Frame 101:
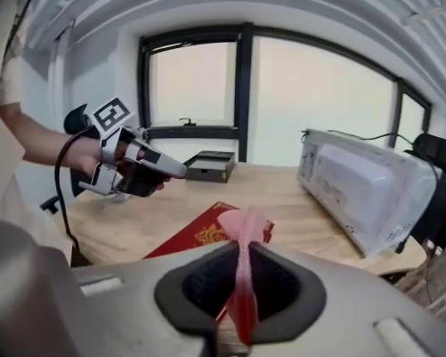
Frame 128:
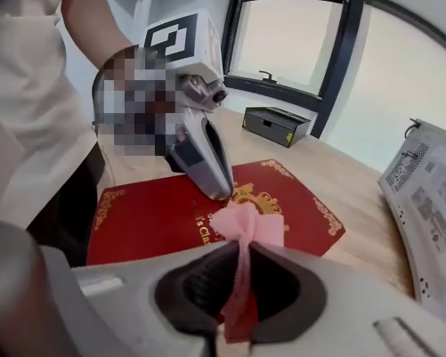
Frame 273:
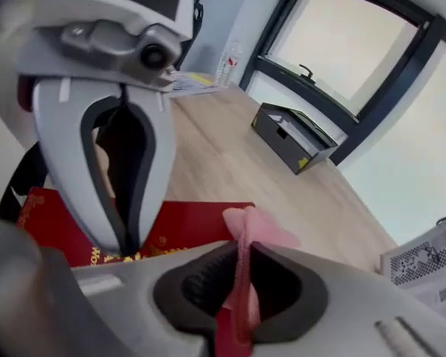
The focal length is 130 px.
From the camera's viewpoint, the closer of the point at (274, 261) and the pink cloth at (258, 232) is the point at (274, 261).
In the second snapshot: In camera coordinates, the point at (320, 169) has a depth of 322 millimeters.
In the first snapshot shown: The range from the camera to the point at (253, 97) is 957 millimeters.
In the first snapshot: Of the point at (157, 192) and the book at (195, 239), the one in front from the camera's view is the book at (195, 239).
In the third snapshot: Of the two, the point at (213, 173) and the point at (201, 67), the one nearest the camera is the point at (213, 173).
